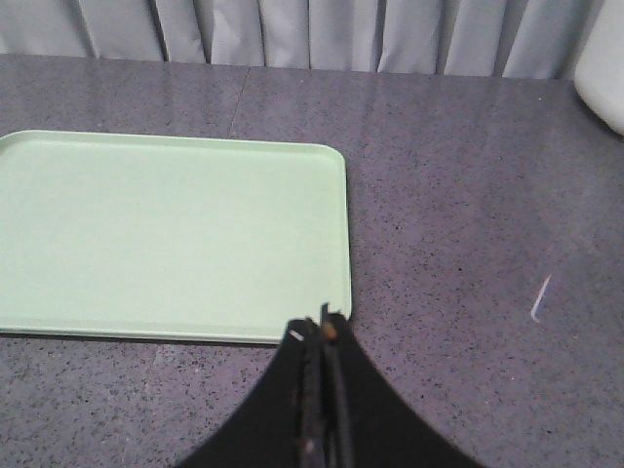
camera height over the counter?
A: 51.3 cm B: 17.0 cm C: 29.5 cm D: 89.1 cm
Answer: C
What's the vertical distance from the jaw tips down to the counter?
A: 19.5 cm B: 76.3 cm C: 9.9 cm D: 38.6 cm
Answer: A
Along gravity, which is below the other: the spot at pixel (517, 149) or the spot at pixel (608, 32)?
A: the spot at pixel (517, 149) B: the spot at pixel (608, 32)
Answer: A
